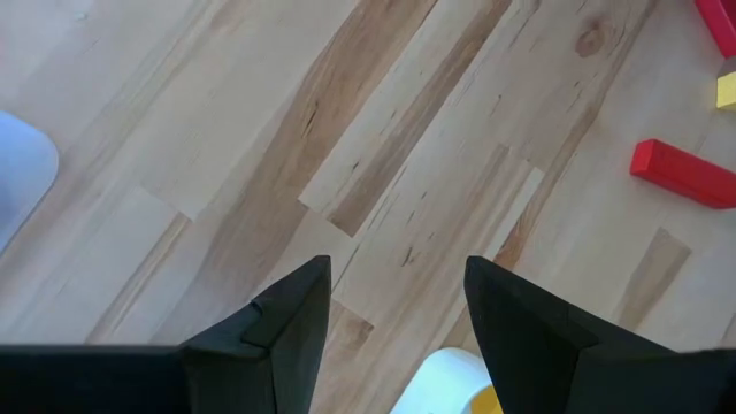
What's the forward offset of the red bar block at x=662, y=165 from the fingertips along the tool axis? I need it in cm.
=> 16 cm
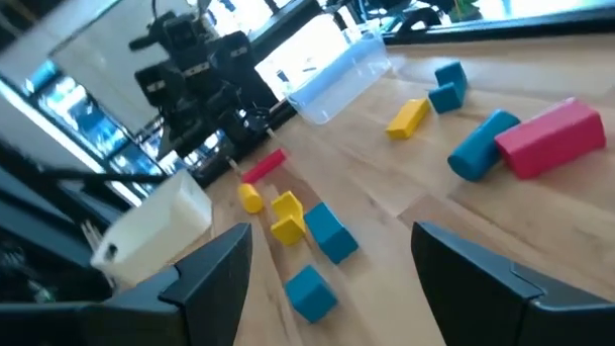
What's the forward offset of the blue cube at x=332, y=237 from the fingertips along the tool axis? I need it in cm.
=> 17 cm
